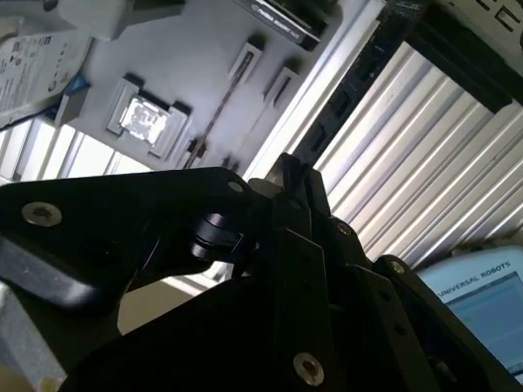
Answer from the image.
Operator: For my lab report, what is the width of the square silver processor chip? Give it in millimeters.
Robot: 36 millimetres
